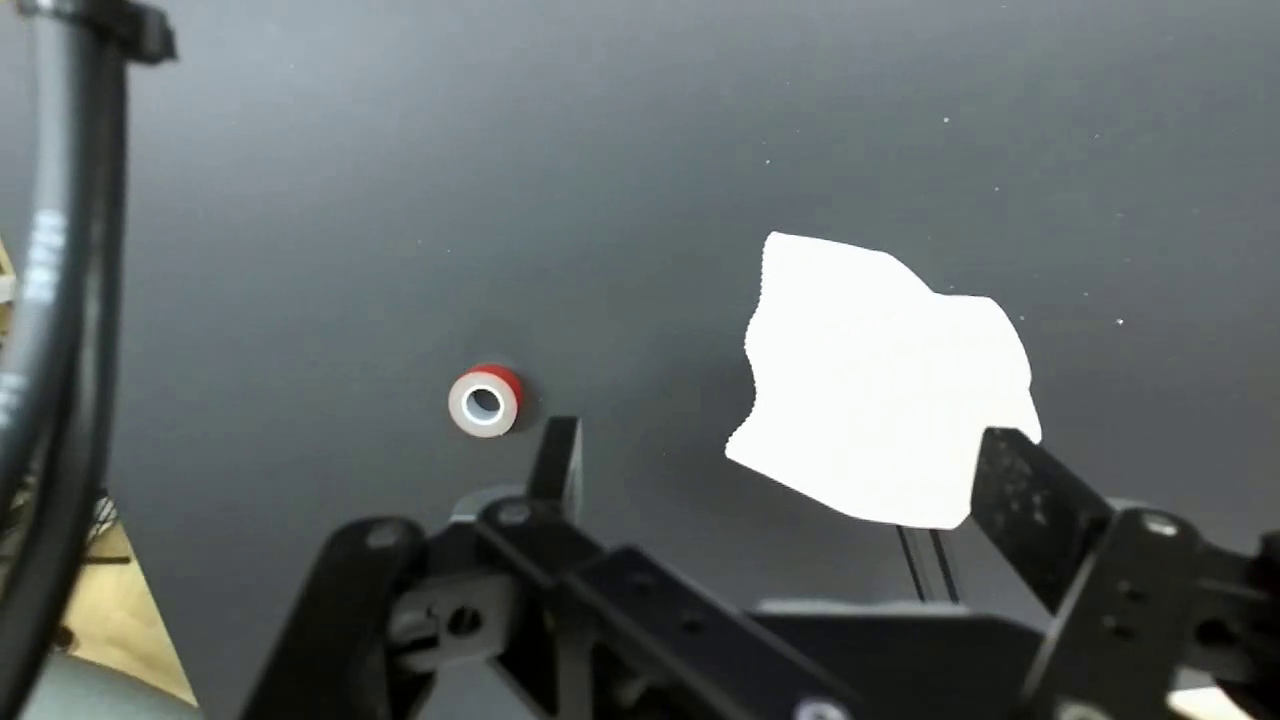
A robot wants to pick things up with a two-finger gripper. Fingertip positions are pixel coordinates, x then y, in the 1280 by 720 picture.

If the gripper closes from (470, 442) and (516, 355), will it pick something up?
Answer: Yes

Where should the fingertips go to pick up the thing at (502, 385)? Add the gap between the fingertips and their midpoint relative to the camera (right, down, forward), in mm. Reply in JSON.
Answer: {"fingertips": [[451, 369], [526, 426]], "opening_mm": 72, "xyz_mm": [-120, 26, 568]}

